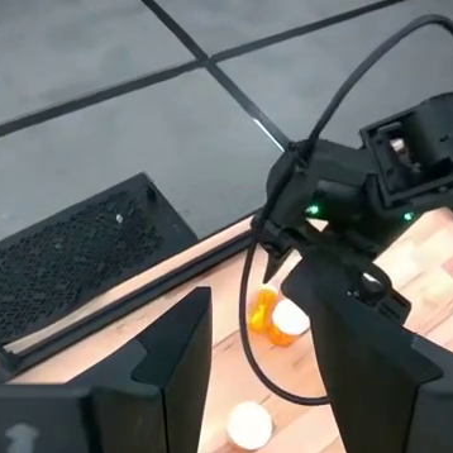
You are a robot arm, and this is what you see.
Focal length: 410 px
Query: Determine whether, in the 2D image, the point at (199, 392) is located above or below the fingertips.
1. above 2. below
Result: 2
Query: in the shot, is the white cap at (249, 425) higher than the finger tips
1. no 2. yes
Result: 1
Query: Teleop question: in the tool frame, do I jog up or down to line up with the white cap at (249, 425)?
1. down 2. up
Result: 1
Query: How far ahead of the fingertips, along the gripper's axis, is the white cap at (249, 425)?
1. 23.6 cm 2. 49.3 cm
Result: 1
